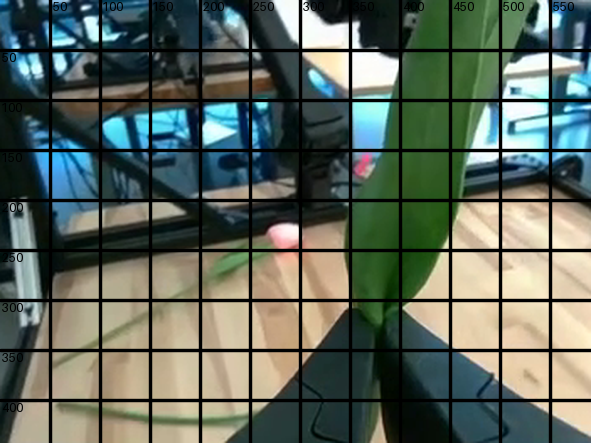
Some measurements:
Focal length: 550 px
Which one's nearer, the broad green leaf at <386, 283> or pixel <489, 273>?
The broad green leaf at <386, 283>.
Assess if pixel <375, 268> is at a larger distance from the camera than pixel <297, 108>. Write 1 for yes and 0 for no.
0
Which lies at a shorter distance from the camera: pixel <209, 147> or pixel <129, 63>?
Pixel <129, 63>.
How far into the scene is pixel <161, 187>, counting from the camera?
Approximately 0.717 metres.
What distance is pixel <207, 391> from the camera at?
Approximately 0.499 metres.
